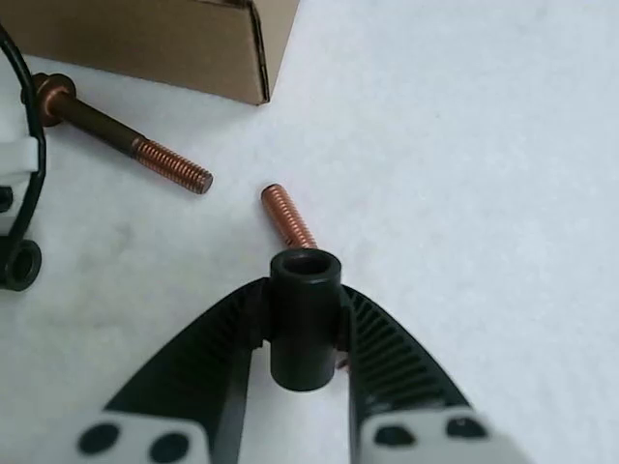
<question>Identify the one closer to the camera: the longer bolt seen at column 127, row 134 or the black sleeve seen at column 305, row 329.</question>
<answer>The black sleeve is closer.</answer>
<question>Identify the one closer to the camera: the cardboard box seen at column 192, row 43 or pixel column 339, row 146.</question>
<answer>The cardboard box seen at column 192, row 43 is closer.</answer>
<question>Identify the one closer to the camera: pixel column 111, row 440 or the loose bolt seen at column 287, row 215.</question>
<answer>Pixel column 111, row 440 is closer.</answer>
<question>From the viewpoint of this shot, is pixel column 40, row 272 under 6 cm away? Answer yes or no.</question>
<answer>no</answer>
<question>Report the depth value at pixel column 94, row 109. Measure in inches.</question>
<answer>It's 6.3 in away.</answer>
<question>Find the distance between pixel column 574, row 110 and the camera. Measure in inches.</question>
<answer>6.9 in from the camera.</answer>
